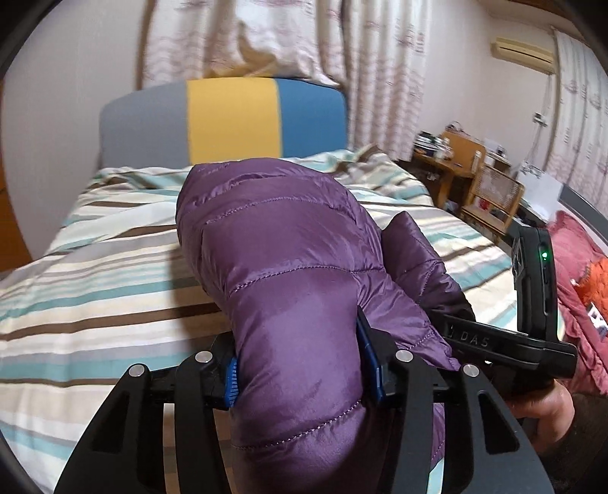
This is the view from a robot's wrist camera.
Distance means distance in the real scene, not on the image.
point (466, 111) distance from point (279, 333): 279 cm
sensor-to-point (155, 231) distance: 37 cm
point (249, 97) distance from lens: 80 cm
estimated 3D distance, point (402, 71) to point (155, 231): 159 cm
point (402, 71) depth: 106 cm
